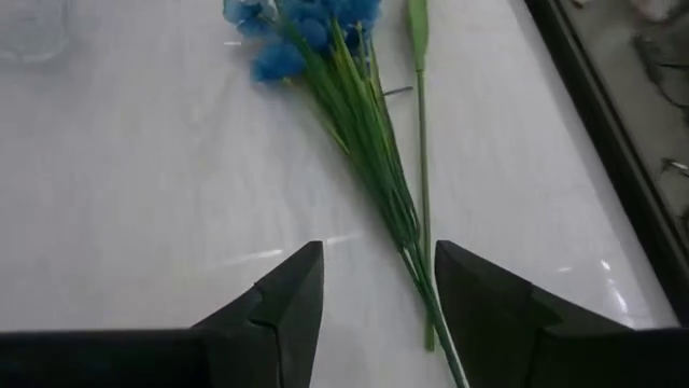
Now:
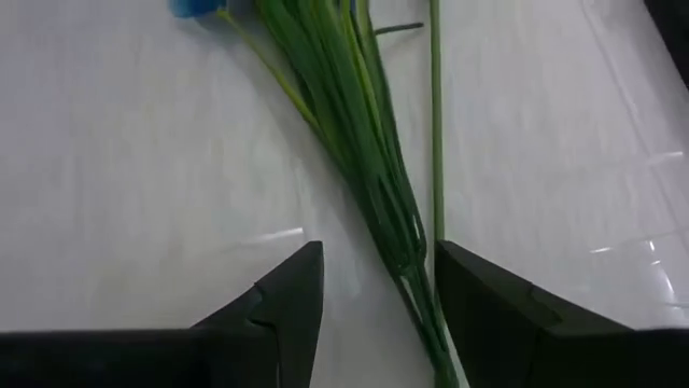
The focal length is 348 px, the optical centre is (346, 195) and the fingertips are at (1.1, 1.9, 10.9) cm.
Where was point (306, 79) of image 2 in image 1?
[341, 124]
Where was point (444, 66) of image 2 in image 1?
[427, 116]
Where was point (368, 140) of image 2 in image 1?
[383, 162]
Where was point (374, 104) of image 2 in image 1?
[386, 141]
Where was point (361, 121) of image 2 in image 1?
[379, 150]
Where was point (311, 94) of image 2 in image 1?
[345, 134]
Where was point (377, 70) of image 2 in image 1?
[386, 119]
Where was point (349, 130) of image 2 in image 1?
[371, 156]
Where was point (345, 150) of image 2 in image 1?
[368, 168]
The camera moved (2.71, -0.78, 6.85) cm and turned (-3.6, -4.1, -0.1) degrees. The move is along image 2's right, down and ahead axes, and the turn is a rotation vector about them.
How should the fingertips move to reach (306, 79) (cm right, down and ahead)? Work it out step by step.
In image 1: (341, 124)
Lens distortion: small
With the camera's turn undone = (341, 124) rotated by (3.6, 4.1, 0.1) degrees = (366, 101)
Parallax in x = 366 - 306 = 60 px
Pixels from centre = 366 - 346 = 20 px
Depth = (focal length * move right - pixels from centre * move ahead) / parallax = (348 * 2.71 - 20 * 6.85) / 60 = (943.08 - 137) / 60 = 806.08 / 60 = 13.4 cm
Right of the camera = (x - centre x) * depth / focal length = (306 - 346) * 13.4 / 348 = -1.5 cm
Down from the camera = (y - centre y) * depth / focal length = (79 - 195) * 13.4 / 348 = -4.5 cm
From the fingertips = (right, down, depth) - fingertips = (-1.5, -4.5, 13.4) - (1.1, 1.9, 10.9) = (-2.6, -6.4, 2.5) cm
Would closing now pinch that exact spot? no
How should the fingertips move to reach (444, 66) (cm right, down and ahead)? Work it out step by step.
In image 1: (427, 116)
Lens distortion: small
With the camera's turn undone = (427, 116) rotated by (3.6, 4.1, 0.1) degrees = (456, 91)
Parallax in y = 91 - 66 = 25 px
Pixels from centre = 91 - 195 = -104 px
Depth = (focal length * move down - pixels from centre * move ahead) / parallax = (348 * (-0.78) - (-104) * 6.85) / 25 = (-271.44 - (-712.4)) / 25 = 440.96 / 25 = 17.6 cm
Right of the camera = (x - centre x) * depth / focal length = (444 - 346) * 17.6 / 348 = 5.0 cm
Down from the camera = (y - centre y) * depth / focal length = (66 - 195) * 17.6 / 348 = -6.5 cm
From the fingertips = (right, down, depth) - fingertips = (5.0, -6.5, 17.6) - (1.1, 1.9, 10.9) = (3.9, -8.4, 6.7) cm
Would closing now pinch that exact spot? no
